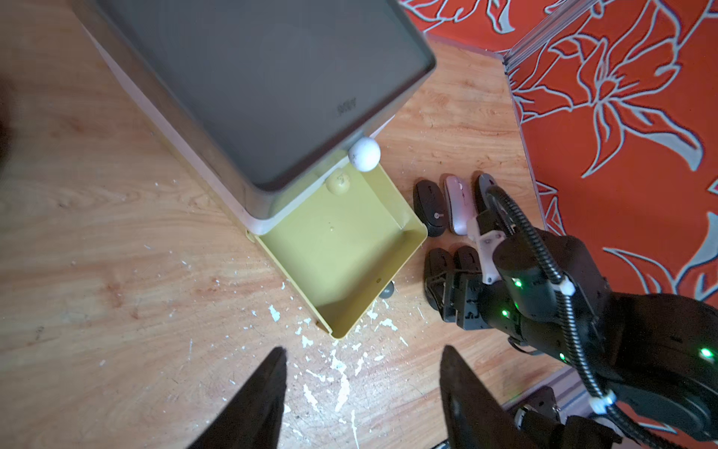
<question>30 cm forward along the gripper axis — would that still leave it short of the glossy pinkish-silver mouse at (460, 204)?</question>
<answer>yes</answer>
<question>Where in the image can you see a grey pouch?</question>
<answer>I don't see any grey pouch in this image.</answer>
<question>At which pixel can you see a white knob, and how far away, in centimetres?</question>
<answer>(363, 154), 21.0 cm</answer>
